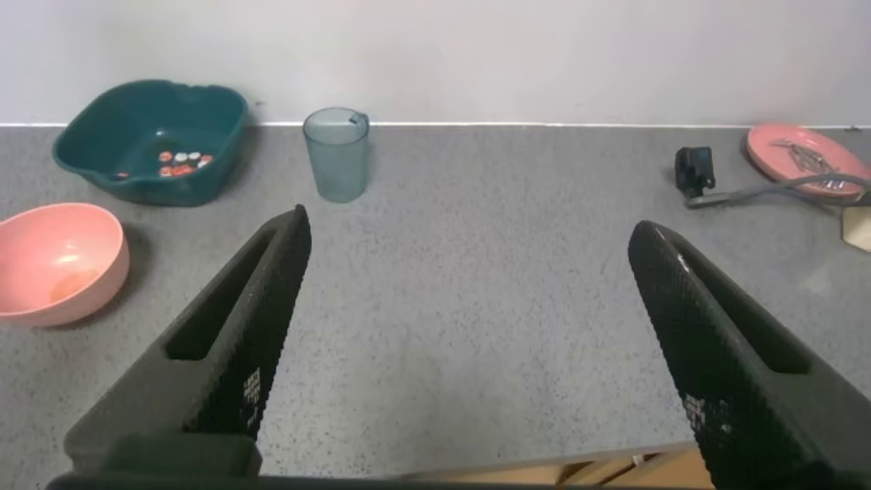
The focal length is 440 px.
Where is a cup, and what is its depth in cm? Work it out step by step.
Pixel: (335, 154)
Edges: (336, 108), (336, 202)
Apparent size = 202 - 108 = 94 px
Physical size ≈ 12.8 cm
Depth = focal length · physical size / apparent size = 440 · 12.8 / 94 = 59.9 cm
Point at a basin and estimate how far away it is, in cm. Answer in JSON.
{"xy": [95, 129], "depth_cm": 59.7}
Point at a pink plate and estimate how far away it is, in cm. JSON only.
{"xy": [803, 150], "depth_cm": 80.5}
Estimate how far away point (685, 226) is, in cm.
67.0
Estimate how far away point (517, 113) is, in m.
0.780
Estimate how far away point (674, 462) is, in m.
0.462
